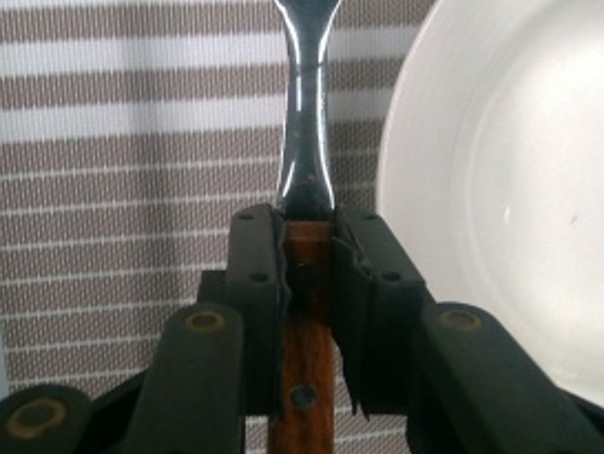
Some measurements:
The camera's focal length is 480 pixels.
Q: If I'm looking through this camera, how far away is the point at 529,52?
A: Around 17.5 cm.
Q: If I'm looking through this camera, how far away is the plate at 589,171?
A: Around 19.6 cm.
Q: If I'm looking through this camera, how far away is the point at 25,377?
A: Around 17.2 cm.
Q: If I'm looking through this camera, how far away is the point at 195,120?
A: Around 17.1 cm.
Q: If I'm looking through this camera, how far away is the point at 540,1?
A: Around 16.0 cm.
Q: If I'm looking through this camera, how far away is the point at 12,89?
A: Around 15.7 cm.
